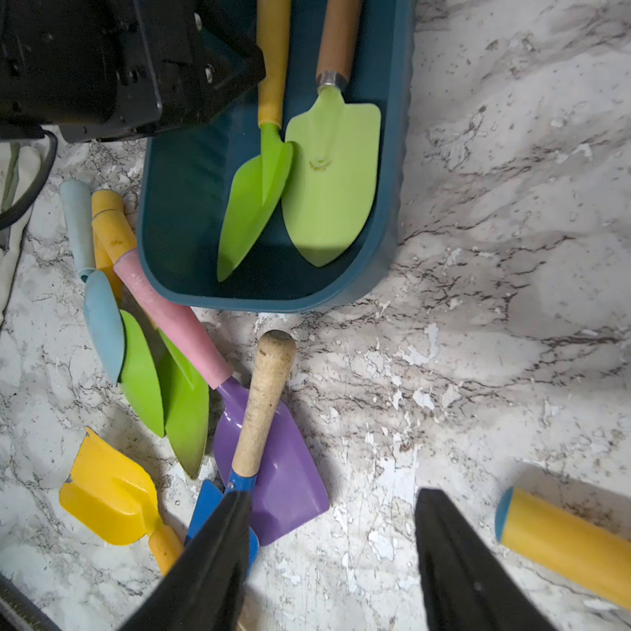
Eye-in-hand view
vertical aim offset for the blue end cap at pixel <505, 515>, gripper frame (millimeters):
61 down
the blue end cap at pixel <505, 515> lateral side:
right
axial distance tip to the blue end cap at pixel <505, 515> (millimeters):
44
